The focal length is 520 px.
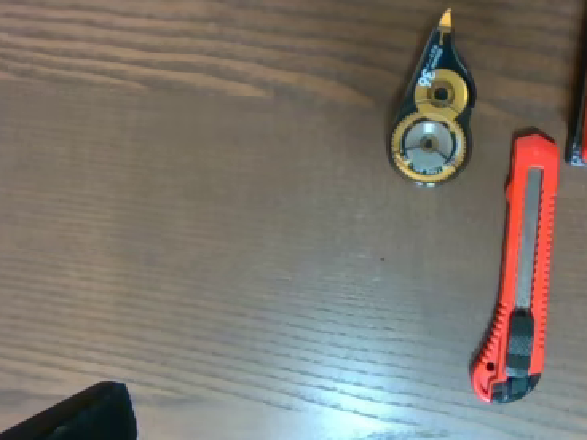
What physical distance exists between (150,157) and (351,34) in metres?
0.139

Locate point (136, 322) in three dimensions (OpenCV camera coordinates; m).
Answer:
(-0.093, 0.062, 0.327)

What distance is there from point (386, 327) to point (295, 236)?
2.93 inches

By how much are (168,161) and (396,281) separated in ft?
0.501

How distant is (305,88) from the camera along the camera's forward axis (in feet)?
1.001

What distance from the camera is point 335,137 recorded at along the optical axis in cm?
30.1

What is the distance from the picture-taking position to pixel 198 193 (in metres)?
0.319

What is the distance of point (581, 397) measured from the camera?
0.878 ft

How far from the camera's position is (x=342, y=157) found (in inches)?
11.80

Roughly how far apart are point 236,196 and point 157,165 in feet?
0.173

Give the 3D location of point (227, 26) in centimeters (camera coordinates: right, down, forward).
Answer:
(-3.8, -11.4, 31.7)

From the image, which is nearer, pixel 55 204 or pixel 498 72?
pixel 498 72

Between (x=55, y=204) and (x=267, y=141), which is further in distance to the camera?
(x=55, y=204)

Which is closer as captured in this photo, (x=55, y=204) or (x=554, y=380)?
(x=554, y=380)

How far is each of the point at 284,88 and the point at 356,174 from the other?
6.6 centimetres

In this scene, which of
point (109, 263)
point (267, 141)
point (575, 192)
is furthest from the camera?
point (109, 263)

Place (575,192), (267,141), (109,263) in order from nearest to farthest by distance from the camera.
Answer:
(575,192) → (267,141) → (109,263)

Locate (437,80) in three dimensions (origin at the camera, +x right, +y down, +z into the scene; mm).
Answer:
(78, -76, 275)

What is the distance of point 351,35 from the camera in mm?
299

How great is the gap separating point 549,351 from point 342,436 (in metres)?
0.129

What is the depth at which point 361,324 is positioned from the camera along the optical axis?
0.296 metres

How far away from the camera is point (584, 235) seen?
0.880 ft

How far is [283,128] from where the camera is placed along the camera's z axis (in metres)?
0.308
